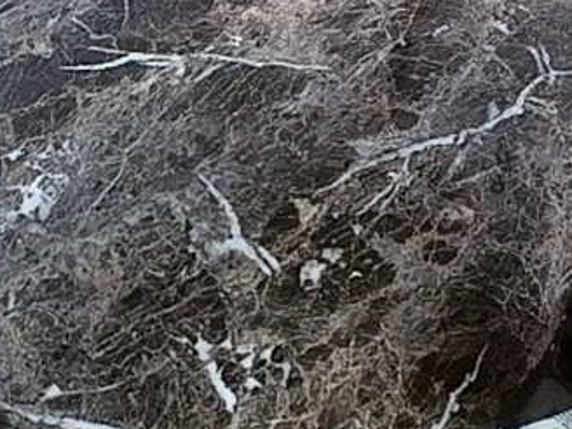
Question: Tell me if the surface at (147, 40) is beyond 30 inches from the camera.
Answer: nope

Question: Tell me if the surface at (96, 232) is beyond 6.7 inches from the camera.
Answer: yep

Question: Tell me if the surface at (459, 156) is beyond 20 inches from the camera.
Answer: nope

